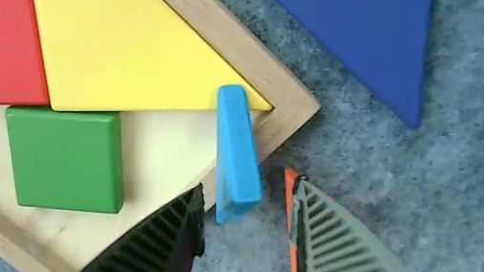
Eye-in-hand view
- how far is it the square wooden tray at (x=295, y=106) to the yellow triangle at (x=115, y=21)
- 59 millimetres
- Would you mind estimating how wide the green square is?
- 37 millimetres
- Which is further into the scene, the green square or the dark blue triangle at (x=368, y=21)?
- the green square
